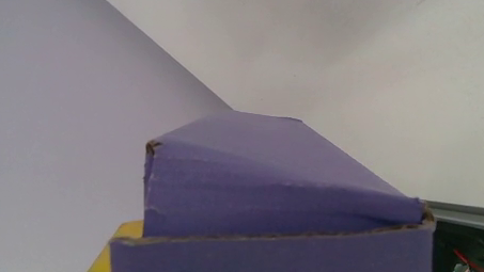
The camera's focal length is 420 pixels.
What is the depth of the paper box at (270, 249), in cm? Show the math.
Actual span ≈ 3.9 cm
Edges: (111, 249), (430, 249)
Span in the image = 430 - 111 = 319 px
Depth = focal length × actual span / span in the image = 420 × 3.9 / 319 = 5.1 cm
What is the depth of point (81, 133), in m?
0.731
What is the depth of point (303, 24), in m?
0.335
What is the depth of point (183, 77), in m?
0.782
